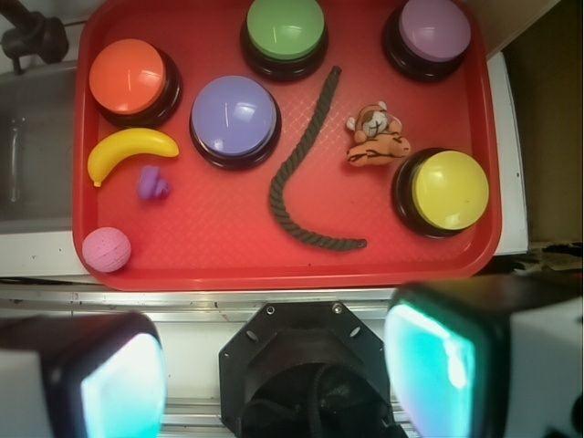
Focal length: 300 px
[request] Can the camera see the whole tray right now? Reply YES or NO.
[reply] YES
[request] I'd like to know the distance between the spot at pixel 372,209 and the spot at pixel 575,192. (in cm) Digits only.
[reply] 19.8
